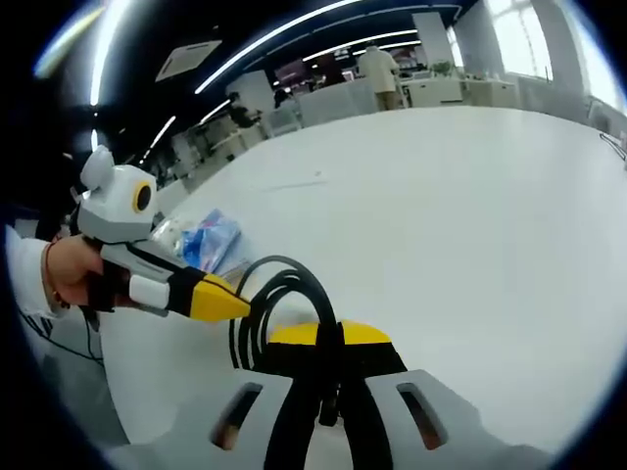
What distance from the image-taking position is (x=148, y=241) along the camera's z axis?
152mm

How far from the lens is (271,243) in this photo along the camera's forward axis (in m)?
0.28

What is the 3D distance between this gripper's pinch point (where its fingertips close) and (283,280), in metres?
0.06

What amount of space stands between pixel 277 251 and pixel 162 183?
566.4cm

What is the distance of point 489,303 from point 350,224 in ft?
0.59

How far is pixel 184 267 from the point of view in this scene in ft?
0.49

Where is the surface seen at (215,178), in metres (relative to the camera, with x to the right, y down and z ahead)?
(-0.490, -0.227, 0.819)

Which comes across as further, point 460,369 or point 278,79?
point 278,79

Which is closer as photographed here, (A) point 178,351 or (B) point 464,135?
(A) point 178,351

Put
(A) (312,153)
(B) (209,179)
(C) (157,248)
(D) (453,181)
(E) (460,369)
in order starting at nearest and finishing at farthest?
1. (E) (460,369)
2. (C) (157,248)
3. (D) (453,181)
4. (A) (312,153)
5. (B) (209,179)

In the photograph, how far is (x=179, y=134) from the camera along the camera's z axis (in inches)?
159.74

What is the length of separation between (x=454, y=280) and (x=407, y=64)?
5.70m

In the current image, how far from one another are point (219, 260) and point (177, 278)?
5.69 inches

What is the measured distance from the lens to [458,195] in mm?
223

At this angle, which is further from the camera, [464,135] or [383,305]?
[464,135]

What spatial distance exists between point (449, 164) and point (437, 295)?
239 mm

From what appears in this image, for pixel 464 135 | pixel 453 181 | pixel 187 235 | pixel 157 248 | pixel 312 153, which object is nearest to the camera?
pixel 157 248

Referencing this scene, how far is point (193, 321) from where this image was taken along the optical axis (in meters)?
0.21

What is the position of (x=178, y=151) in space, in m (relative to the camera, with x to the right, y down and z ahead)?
(-3.819, -2.048, 4.172)

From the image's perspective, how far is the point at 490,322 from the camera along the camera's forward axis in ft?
0.35

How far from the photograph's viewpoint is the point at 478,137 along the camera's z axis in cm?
33.2

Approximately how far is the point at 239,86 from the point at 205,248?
223.90 inches

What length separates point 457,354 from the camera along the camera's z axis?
102 millimetres

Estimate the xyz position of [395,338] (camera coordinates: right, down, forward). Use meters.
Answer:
(0.052, 0.081, 0.132)

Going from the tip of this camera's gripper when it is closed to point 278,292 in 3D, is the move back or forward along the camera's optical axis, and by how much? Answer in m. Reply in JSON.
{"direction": "forward", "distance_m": 0.040}

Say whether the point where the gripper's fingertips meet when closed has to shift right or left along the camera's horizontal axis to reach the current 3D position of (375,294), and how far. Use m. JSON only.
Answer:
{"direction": "right", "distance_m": 0.033}

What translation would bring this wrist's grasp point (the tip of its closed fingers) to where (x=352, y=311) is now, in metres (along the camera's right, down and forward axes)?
(0.012, 0.014, 0.035)
